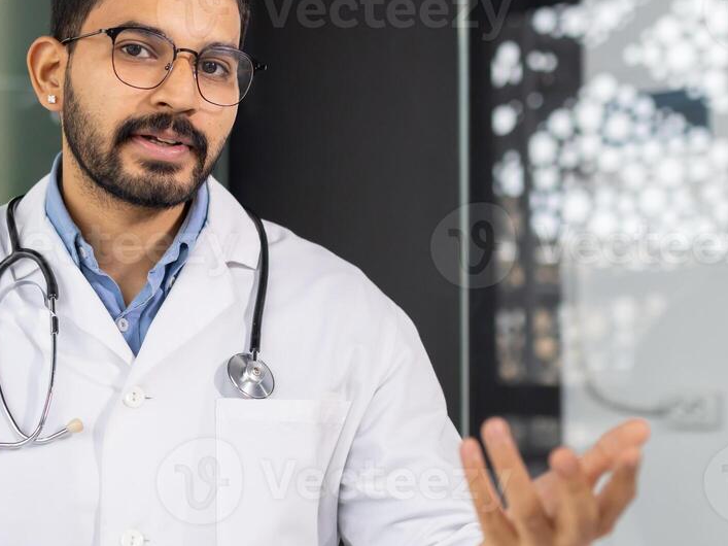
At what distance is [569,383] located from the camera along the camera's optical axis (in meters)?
2.75

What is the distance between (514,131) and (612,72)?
0.83ft

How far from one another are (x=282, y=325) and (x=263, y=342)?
0.04m

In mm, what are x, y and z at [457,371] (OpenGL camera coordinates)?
(215, -228, -2792)

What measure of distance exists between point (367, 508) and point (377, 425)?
113mm

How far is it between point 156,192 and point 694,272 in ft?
4.61

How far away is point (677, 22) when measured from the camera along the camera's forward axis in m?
2.69

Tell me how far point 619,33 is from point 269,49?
84 centimetres

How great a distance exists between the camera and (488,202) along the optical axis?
282 cm

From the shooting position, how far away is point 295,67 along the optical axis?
9.74 ft

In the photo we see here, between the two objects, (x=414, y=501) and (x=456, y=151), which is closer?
(x=414, y=501)

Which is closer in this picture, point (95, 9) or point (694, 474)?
point (95, 9)

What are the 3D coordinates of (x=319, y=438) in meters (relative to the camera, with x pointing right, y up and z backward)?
(-0.06, -0.22, -1.59)

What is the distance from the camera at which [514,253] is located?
2790 mm

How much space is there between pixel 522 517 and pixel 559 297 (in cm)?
166

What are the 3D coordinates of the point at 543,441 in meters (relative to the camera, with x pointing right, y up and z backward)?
(0.41, -0.39, -2.77)

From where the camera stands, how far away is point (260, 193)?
3023 mm

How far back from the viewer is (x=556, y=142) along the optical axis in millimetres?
2793

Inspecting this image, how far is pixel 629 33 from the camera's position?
2.74 metres

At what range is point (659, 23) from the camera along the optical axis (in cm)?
271

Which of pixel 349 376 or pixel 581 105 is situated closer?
pixel 349 376
